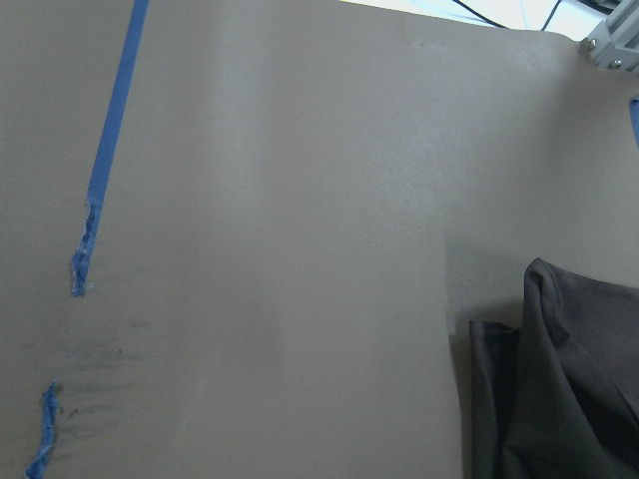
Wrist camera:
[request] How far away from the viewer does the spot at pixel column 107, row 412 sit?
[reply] 0.231 meters
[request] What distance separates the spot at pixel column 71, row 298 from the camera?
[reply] 0.249 meters
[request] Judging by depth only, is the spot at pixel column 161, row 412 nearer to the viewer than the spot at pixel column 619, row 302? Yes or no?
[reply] yes
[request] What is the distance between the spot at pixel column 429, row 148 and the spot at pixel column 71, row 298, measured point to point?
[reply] 0.249 meters
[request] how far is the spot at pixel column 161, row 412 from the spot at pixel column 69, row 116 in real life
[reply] 0.190 meters
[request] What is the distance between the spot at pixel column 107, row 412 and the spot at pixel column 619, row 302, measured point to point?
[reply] 0.320 meters
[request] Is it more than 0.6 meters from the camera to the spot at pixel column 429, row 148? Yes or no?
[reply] no
